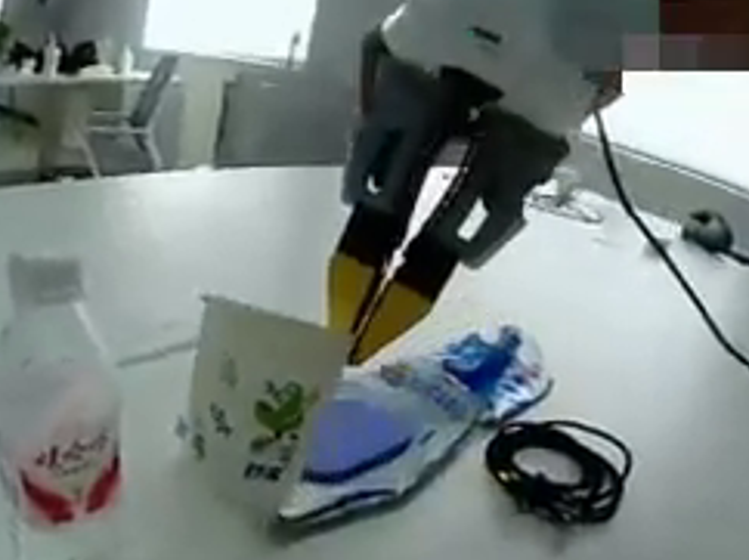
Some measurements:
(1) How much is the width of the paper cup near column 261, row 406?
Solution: approx. 5.1 centimetres
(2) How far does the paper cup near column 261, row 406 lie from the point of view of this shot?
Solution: approx. 25.9 centimetres
